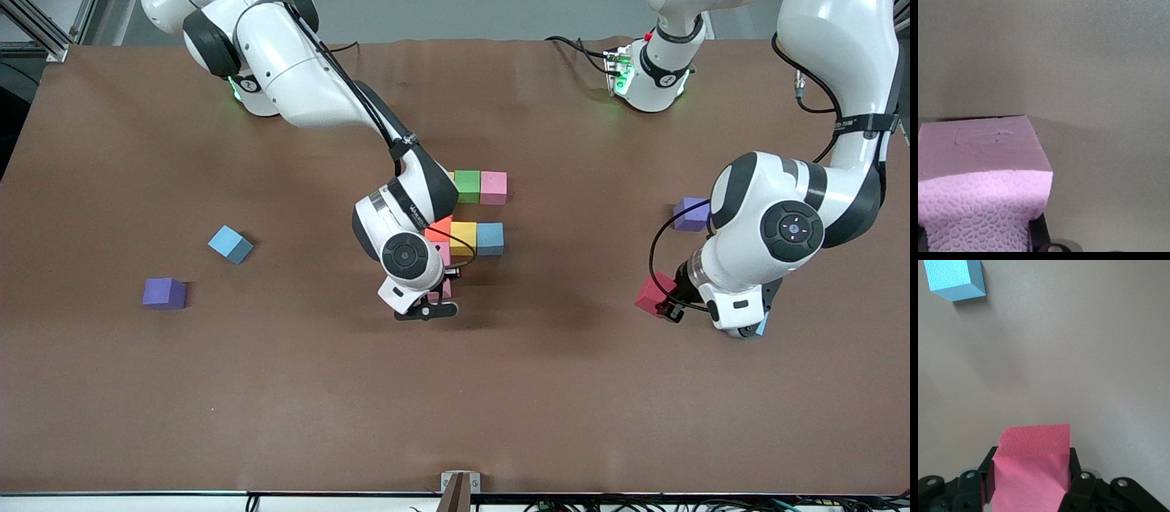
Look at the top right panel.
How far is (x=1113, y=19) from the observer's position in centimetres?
17.5

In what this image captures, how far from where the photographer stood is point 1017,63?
0.591ft

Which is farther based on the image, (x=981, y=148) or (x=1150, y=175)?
(x=1150, y=175)

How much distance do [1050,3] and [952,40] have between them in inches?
2.21

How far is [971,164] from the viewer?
134mm

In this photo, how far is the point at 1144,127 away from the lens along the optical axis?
199mm

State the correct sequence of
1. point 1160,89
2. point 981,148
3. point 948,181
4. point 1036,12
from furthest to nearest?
point 1160,89 > point 1036,12 > point 981,148 > point 948,181

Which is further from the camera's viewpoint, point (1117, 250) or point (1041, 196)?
point (1117, 250)

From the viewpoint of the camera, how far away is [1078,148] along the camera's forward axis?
0.663ft

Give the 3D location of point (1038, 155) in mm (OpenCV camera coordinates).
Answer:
(-3, 13, 145)

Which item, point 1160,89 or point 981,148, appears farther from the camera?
point 1160,89

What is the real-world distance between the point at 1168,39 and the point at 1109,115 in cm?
5.1

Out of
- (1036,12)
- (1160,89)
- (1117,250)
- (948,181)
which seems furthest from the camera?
(1117,250)

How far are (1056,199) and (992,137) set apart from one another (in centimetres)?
7.7

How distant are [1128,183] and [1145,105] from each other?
51 mm

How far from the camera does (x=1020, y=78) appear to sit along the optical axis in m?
0.183

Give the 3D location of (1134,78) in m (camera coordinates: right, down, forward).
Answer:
(0.050, -0.027, 0.188)

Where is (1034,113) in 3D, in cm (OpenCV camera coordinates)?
(-0.6, -0.8, 19.2)

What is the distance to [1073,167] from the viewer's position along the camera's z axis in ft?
0.679

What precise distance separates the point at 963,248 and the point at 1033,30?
4.43 inches

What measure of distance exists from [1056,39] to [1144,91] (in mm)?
58

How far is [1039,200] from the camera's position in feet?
0.459

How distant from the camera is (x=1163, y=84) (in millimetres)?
190
